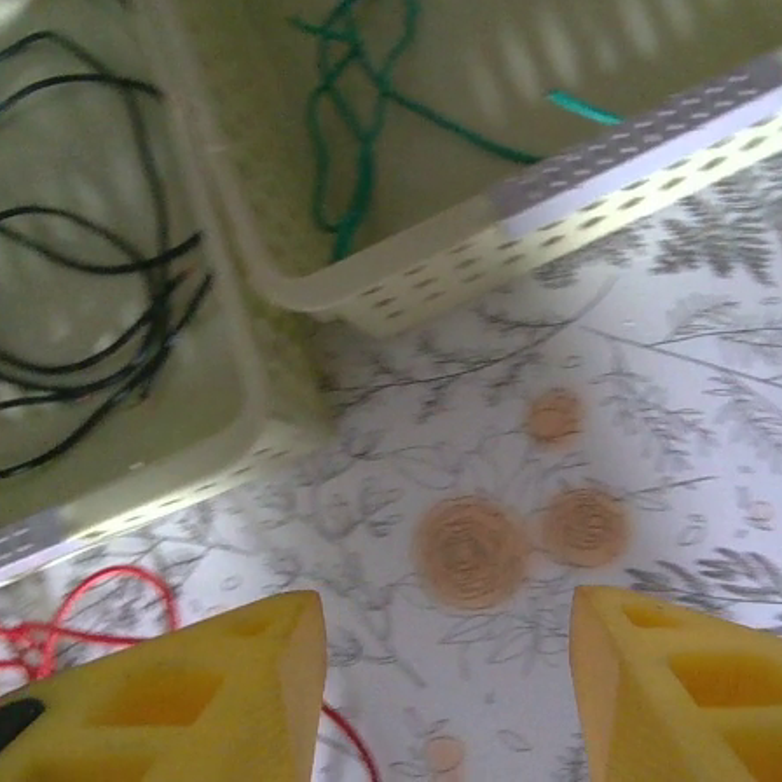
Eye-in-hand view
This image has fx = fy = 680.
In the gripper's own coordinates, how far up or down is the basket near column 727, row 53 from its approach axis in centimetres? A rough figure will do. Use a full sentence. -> In end-effector coordinates, the vertical delta from the gripper's pointing axis to the basket near column 727, row 53 is 7 centimeters up.
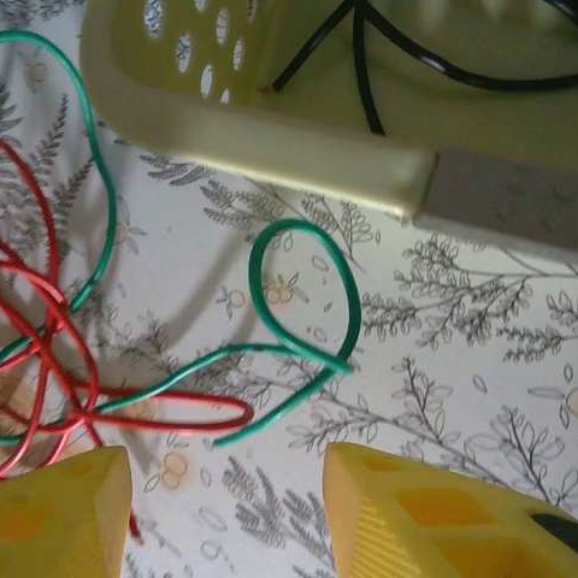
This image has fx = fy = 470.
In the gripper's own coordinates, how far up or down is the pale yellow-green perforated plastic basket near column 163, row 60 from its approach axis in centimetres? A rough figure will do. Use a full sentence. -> In end-effector coordinates, the vertical delta from the gripper's pointing axis to the pale yellow-green perforated plastic basket near column 163, row 60 is 7 centimeters up.
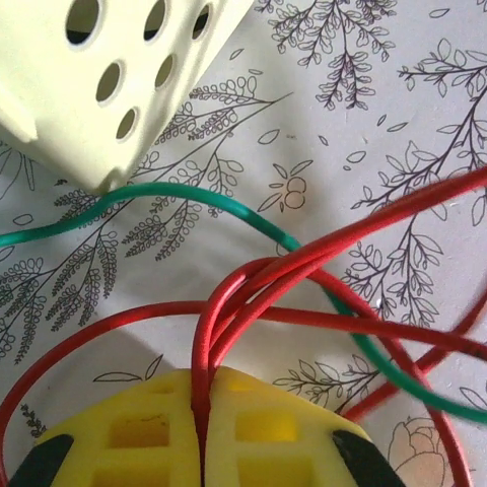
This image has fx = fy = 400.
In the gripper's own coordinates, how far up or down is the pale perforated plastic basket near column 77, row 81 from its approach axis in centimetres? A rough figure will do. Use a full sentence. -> In end-effector coordinates, the vertical delta from the gripper's pointing axis to the pale perforated plastic basket near column 77, row 81 is 7 centimeters up.
